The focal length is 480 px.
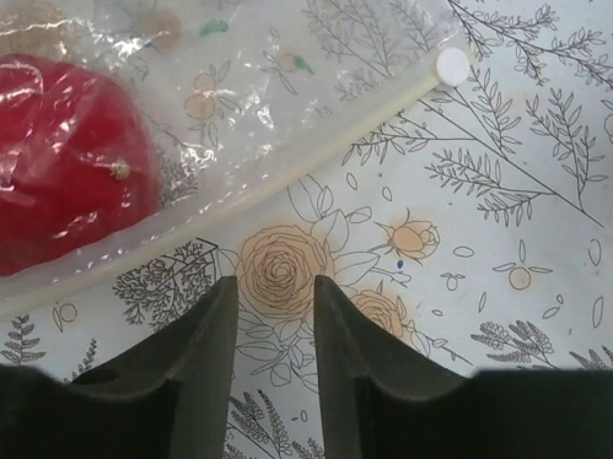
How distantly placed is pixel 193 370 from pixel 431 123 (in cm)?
16.0

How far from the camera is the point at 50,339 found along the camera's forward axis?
0.632ft

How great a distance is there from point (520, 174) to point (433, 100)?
0.048m

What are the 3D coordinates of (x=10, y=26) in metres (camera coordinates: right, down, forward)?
(-0.128, -0.088, 0.199)

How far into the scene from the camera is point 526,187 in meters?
0.205

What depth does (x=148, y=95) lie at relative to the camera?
0.200m

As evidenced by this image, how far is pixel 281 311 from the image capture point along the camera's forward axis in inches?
7.79

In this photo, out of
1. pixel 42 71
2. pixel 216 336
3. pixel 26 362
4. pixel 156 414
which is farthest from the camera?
pixel 26 362

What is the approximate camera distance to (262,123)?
0.662 feet

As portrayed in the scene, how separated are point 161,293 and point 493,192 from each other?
0.472 feet

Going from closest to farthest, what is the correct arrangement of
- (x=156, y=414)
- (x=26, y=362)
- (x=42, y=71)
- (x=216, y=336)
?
(x=156, y=414) < (x=216, y=336) < (x=42, y=71) < (x=26, y=362)

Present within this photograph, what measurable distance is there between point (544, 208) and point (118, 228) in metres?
0.168

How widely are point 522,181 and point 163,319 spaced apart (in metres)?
0.160

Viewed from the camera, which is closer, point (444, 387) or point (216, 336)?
point (444, 387)

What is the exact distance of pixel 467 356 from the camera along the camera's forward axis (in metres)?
0.200

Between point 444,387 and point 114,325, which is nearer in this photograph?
point 444,387

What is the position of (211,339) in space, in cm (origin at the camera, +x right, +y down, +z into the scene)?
(-1.9, 2.2, 9.6)

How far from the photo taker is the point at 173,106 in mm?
201

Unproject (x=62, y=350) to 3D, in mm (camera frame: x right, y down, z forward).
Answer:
(-101, 50, 193)

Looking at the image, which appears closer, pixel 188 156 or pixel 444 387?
pixel 444 387

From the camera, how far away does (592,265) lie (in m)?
0.205

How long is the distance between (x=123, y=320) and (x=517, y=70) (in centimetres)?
19.6

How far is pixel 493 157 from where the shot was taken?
206 mm
